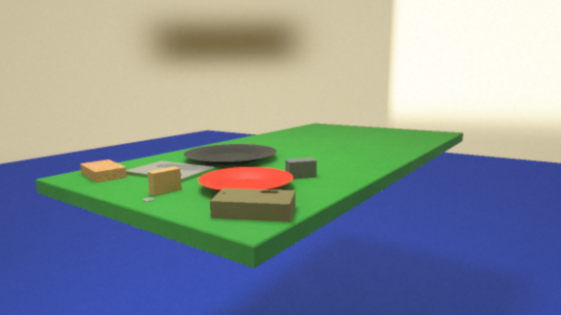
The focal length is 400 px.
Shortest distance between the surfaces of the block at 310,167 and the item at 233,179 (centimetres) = 1.2
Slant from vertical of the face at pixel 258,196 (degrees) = 88
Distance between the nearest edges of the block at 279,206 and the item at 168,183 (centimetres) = 11.6
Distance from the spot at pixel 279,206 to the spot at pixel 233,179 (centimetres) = 22.9
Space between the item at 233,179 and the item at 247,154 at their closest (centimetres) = 6.7
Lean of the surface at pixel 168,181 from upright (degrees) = 0
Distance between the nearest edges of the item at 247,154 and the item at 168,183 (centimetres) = 15.1
